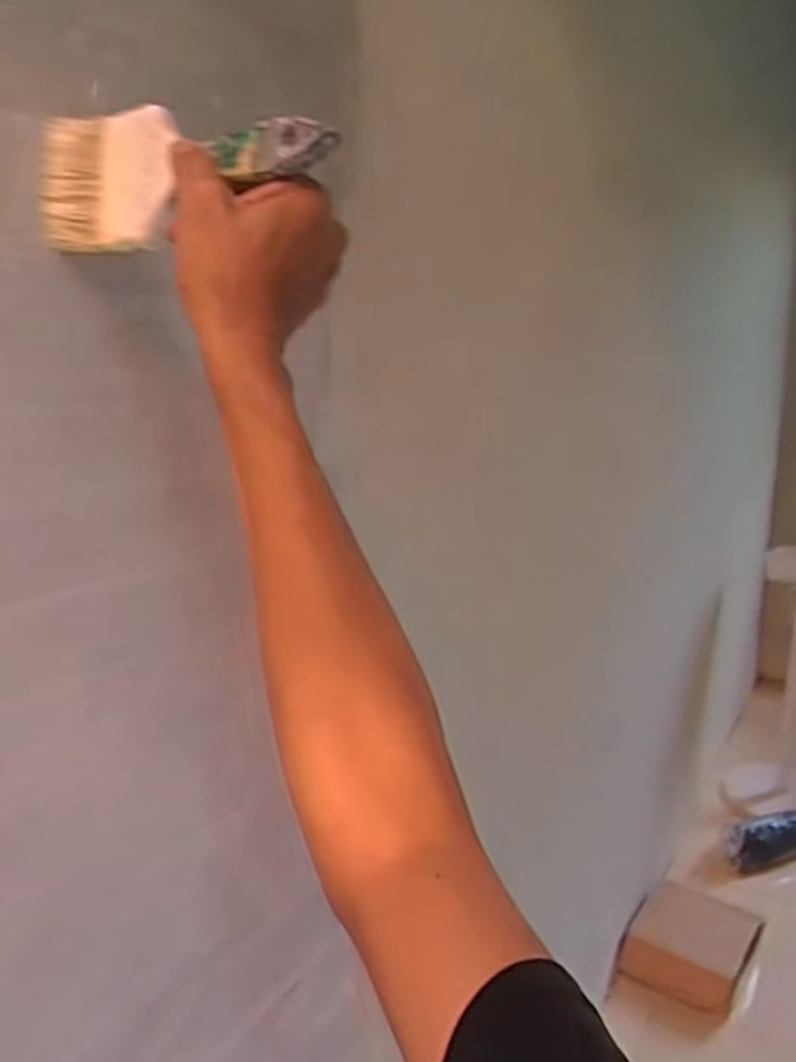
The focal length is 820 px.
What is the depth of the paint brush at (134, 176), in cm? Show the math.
Opposite edges: (39, 190), (339, 142)
Physical span parallel to the image plane: about 15.6 cm
Span in pixels = sqrt((339 - 39)^2 + (190 - 142)^2) = 304 px
Depth = focal length * physical span / span in pixels = 820 * 15.6 / 304 = 42.1 cm
